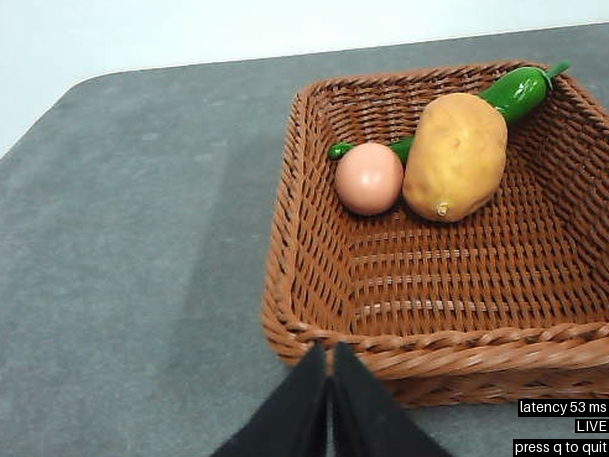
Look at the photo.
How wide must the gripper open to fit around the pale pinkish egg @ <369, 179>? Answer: 0.042 meters
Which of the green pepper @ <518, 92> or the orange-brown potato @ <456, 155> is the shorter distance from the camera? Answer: The orange-brown potato
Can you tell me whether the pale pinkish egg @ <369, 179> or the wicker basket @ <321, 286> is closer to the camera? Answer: The wicker basket
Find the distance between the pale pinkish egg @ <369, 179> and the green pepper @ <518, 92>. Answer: 0.134 meters
